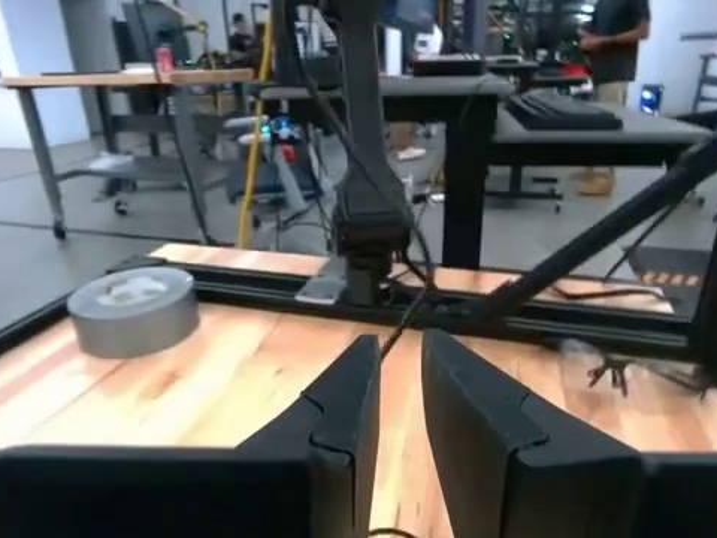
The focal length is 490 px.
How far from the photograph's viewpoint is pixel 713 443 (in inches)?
15.13

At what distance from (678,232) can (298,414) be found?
3.340m

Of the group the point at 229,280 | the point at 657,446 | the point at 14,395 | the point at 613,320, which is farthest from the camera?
the point at 229,280

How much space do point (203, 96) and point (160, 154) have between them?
0.655m

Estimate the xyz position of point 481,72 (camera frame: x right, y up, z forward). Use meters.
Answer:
(0.292, 0.467, 1.150)

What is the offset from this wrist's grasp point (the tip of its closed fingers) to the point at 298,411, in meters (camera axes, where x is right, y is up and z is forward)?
(-0.018, 0.000, -0.041)

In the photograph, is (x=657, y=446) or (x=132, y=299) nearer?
(x=657, y=446)

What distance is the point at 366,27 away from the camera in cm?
49.0

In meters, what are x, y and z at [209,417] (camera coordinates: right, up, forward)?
(-0.131, -0.131, 0.424)

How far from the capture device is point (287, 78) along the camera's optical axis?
89.9 cm

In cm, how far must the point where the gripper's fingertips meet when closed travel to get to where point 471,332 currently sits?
44.4

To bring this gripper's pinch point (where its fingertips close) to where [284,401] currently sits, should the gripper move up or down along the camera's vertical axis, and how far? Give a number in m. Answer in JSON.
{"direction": "down", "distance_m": 0.102}

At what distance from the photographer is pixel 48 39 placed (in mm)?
5056

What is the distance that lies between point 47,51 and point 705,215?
20.252ft

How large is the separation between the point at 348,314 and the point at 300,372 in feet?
0.365

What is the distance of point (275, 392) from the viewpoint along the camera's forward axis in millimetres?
456

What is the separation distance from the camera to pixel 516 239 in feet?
9.118

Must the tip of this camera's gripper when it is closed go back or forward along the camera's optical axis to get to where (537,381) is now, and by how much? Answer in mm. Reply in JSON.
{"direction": "forward", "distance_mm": 353}

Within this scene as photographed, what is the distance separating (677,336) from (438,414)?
51.8 cm

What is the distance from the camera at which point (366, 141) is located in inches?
20.46

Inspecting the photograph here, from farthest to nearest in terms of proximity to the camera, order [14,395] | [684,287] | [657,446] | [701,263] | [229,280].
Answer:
[701,263], [684,287], [229,280], [14,395], [657,446]

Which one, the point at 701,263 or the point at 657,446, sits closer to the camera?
the point at 657,446

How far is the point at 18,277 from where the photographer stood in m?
2.463

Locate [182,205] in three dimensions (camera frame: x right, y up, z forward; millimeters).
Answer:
(-1287, 465, 3539)

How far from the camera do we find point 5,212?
3.348 m

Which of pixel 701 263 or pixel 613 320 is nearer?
pixel 613 320

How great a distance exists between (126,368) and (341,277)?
0.891 ft
